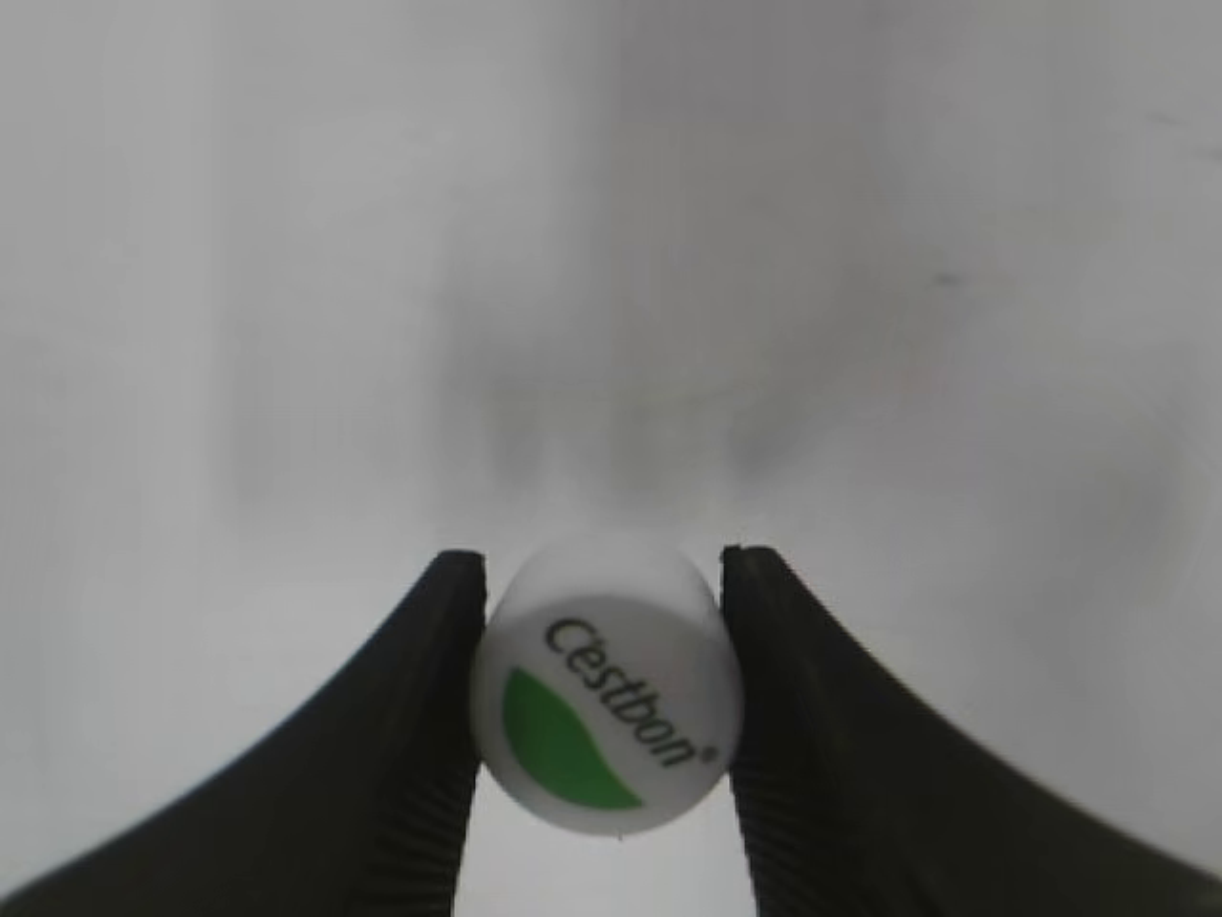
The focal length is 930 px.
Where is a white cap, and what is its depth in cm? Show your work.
Location: (604, 679)
Edge pixels: (472, 684), (739, 684)
Apparent size = 739 − 472 = 267 px
Physical size ≈ 2.8 cm
Distance from the camera = focal length × physical size ÷ apparent size = 930 × 2.8 ÷ 267 = 9.8 cm
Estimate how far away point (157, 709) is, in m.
0.134
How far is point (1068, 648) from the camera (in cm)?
12.4
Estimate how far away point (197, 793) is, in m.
0.071
